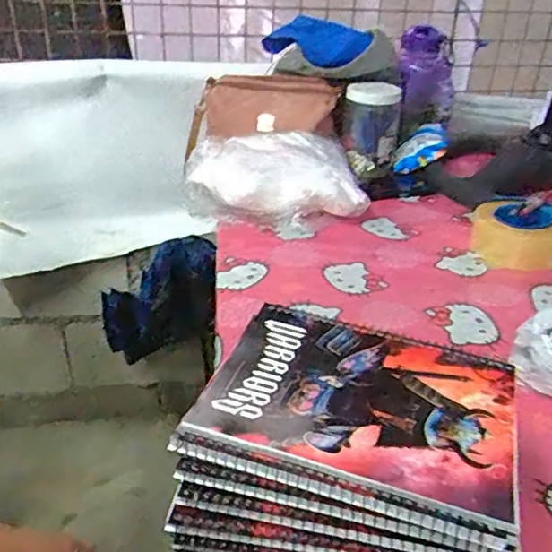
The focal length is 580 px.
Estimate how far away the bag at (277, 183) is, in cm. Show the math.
Edges: (187, 193), (356, 178)
Physical span ≈ 27.8 cm
Span in the image = √((356 − 187)² + (193 − 178)²) = 170 px
Depth = focal length × physical span ÷ span in the image = 580 × 27.8 ÷ 170 = 94.8 cm
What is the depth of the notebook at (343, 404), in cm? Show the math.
Edges: (186, 414), (513, 520)
Physical span ≈ 23.4 cm
Span in the image = √((513 − 186)² + (520 − 414)²) = 344 px
Depth = focal length × physical span ÷ span in the image = 580 × 23.4 ÷ 344 = 39.5 cm
